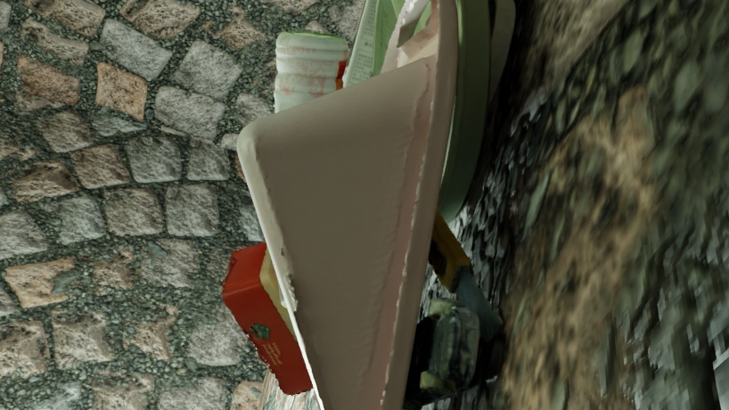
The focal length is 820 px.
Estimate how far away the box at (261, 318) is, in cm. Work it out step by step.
Edges: (239, 249), (286, 394)
True span ≈ 17.0 cm
Span in pixels = √((286 - 239)² + (394 - 249)²) = 152 px
Distance = focal length · true span / span in pixels = 820 · 17.0 / 152 = 91.7 cm
